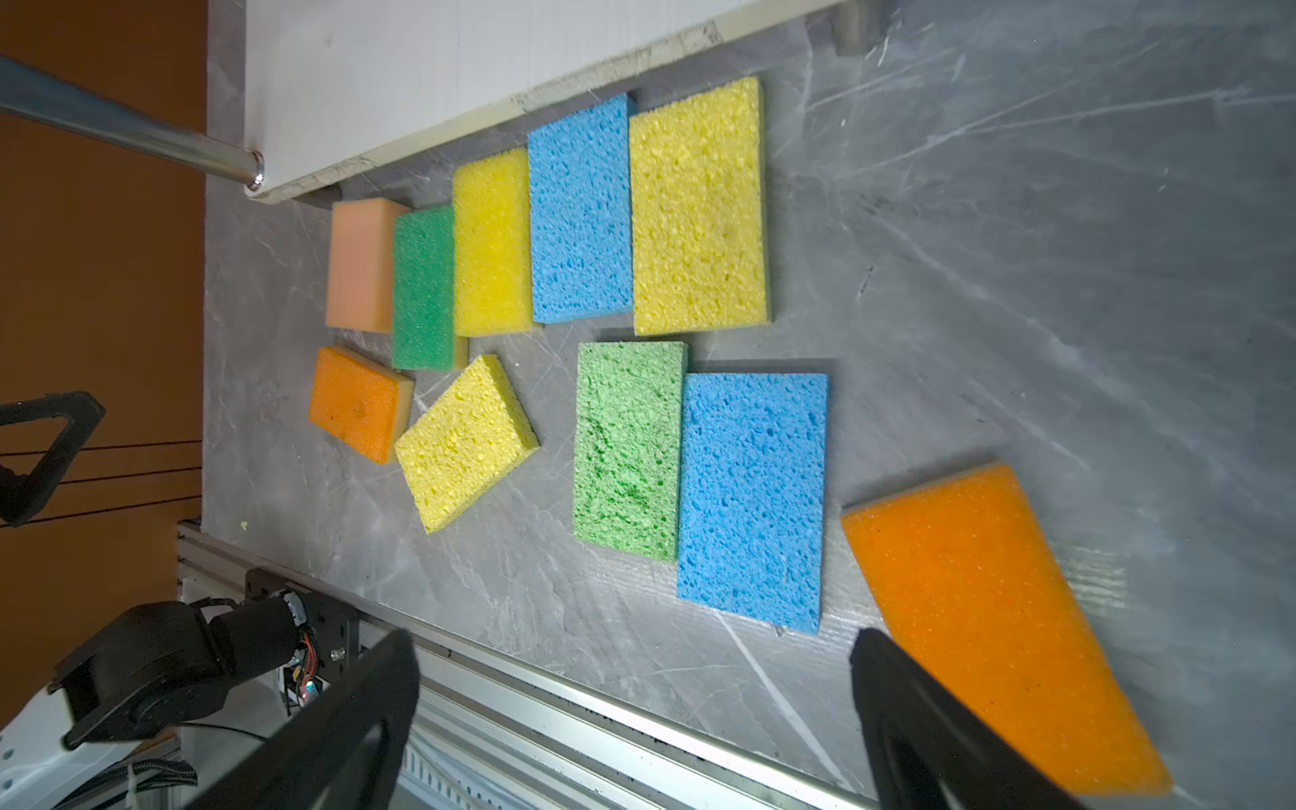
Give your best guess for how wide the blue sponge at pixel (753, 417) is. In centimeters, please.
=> Just about 7.5 cm.
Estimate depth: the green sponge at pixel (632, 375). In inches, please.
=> That's 10.5 in.
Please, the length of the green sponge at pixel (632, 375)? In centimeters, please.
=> About 11.5 cm, I think.
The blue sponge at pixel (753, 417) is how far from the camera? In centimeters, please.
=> Roughly 24.0 cm.
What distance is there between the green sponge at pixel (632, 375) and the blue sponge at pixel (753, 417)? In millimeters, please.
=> 73 mm
